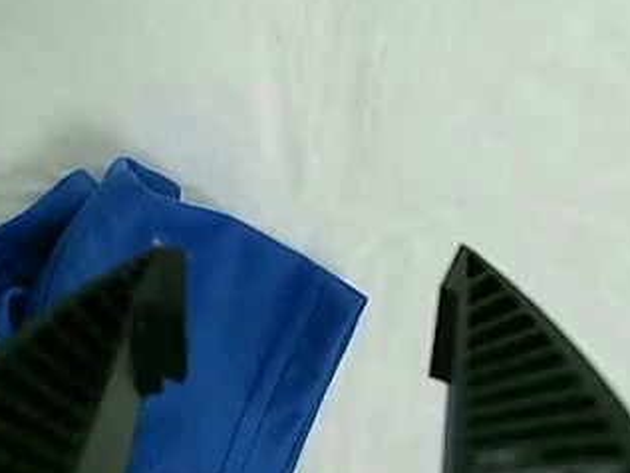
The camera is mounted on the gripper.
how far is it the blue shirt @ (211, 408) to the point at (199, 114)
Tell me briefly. Straight line: 3.4 in.
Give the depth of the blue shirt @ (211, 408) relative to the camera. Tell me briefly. Close to 10.4 in.
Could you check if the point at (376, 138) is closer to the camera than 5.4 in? no
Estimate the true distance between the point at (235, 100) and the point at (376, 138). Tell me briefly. Estimated: 1.7 in.
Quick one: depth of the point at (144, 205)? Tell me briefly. 9.6 in.
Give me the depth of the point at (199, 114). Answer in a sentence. I'd estimate 10.4 in.
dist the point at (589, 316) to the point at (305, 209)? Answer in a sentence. I get 3.4 in.
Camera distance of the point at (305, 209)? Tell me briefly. Approximately 10.6 in.
